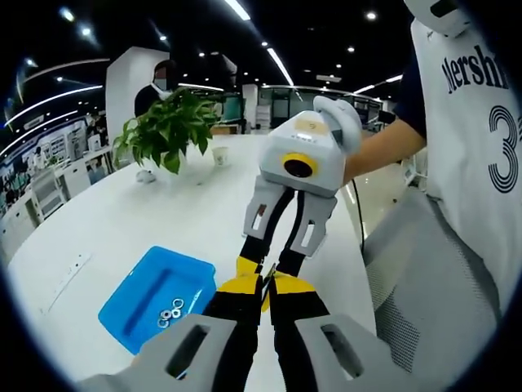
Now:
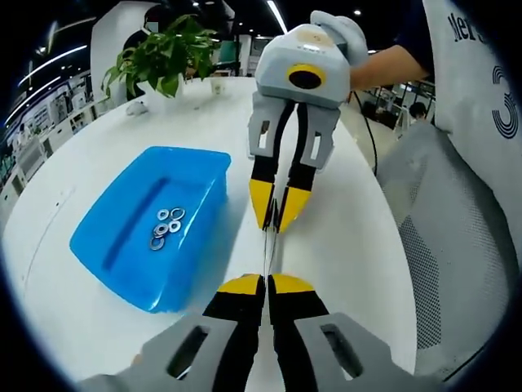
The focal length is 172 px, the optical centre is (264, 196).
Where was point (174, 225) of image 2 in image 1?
[175, 312]
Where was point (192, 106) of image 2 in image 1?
[195, 181]
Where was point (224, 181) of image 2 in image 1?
[212, 284]
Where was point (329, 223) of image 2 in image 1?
hidden
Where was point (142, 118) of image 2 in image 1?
[150, 186]
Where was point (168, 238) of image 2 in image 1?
[171, 321]
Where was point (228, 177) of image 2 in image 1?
[220, 272]
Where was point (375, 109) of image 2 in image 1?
hidden
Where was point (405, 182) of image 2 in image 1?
[392, 257]
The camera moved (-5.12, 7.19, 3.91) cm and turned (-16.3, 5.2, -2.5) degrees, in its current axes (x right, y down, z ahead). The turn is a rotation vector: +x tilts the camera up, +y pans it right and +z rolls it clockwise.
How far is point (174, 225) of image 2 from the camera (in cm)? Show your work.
In image 1: (175, 312)
Lens distortion: too large to triangulate
Depth ≈ 16.4 cm
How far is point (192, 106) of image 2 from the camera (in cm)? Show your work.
In image 1: (195, 181)
Lens distortion: too large to triangulate
Depth ≈ 49.7 cm
